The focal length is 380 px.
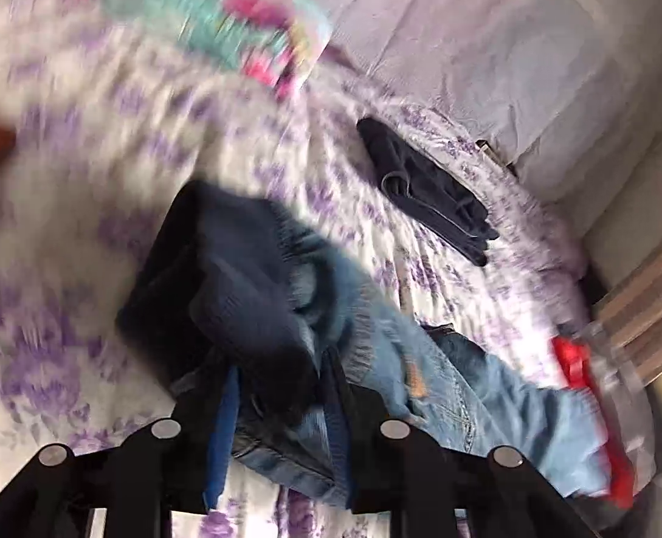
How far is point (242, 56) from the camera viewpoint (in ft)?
1.413

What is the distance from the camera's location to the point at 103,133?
225 mm

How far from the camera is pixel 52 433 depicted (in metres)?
0.101

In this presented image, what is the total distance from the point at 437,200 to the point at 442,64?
1.555 ft

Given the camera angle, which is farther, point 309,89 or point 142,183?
point 309,89

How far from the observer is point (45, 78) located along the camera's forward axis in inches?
8.28

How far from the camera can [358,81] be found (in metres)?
0.806

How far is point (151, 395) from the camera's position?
140 mm

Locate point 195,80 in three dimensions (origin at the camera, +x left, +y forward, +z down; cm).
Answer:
(14.7, 36.3, -21.4)

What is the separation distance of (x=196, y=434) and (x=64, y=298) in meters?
0.115

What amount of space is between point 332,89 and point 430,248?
16.74 inches

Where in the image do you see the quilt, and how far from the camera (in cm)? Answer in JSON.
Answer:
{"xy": [28, 355], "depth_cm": 11.1}

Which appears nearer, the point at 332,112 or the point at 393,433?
the point at 393,433

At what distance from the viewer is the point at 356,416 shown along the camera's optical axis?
0.284ft

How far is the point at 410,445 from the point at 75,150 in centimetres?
25.3

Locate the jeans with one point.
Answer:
(259, 282)

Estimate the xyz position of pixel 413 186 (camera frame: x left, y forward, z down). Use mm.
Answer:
(-125, 544, -123)

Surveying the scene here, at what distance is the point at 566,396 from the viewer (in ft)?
1.277

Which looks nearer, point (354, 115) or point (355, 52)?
point (354, 115)
